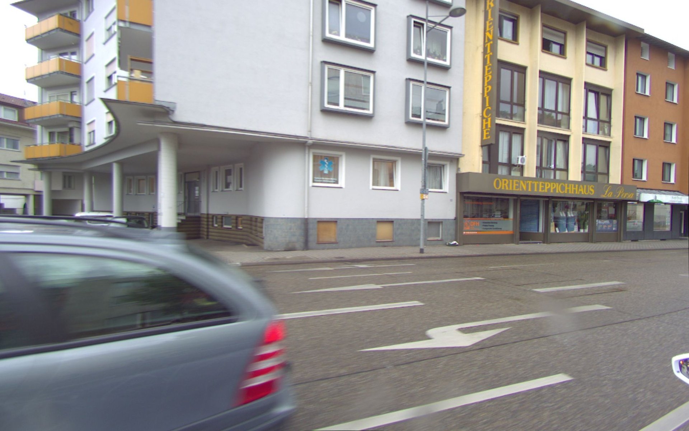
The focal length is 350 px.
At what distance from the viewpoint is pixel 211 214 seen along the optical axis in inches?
847

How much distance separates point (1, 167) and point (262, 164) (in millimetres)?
36525

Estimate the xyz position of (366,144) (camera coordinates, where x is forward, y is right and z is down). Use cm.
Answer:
(1488, 80, -296)

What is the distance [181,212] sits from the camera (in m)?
23.8

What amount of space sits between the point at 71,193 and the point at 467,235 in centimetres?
4589

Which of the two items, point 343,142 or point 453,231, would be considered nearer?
point 343,142

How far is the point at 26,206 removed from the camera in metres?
44.8

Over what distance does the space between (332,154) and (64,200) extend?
43.2 m

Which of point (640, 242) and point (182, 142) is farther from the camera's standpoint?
point (640, 242)

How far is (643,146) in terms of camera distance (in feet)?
79.8

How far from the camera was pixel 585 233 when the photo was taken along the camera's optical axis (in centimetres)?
2203

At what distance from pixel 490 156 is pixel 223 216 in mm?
15271

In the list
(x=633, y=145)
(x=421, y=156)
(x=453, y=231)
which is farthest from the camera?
(x=633, y=145)

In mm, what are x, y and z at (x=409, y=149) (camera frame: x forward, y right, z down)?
(15799, 2817, -2945)

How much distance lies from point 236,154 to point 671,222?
31086 millimetres

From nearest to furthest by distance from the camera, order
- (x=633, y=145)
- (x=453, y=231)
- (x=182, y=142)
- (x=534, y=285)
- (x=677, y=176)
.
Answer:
(x=534, y=285) → (x=182, y=142) → (x=453, y=231) → (x=633, y=145) → (x=677, y=176)

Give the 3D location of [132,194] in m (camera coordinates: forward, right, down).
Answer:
(28.06, -17.04, -1.80)

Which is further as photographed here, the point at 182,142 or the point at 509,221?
the point at 509,221

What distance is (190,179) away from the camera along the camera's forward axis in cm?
2276

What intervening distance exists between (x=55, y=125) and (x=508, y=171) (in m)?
31.8

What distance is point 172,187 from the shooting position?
12.8 metres

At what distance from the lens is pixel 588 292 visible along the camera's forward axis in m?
7.23

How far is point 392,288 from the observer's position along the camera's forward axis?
1622 centimetres
